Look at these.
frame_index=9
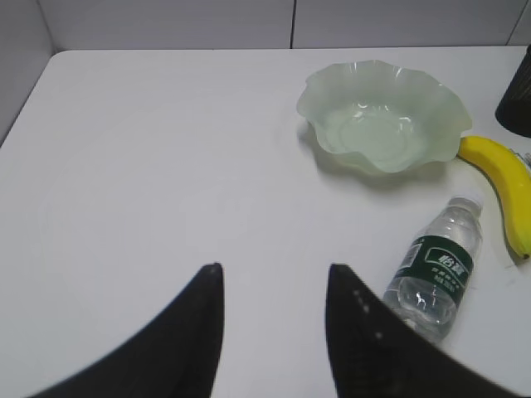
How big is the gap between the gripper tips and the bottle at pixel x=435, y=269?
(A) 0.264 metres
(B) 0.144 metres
A

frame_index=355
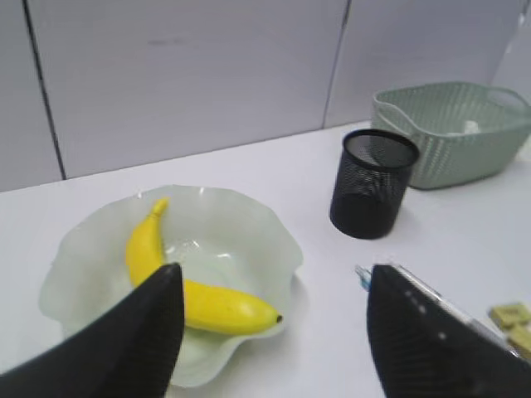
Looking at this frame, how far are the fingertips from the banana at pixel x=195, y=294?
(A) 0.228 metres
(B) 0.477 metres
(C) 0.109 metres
A

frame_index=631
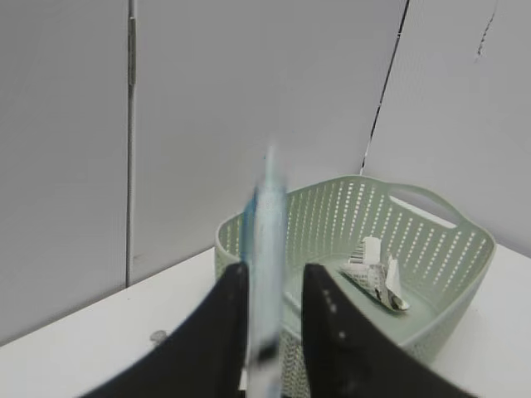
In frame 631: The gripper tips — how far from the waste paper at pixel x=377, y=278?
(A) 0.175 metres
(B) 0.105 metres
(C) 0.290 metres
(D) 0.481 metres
C

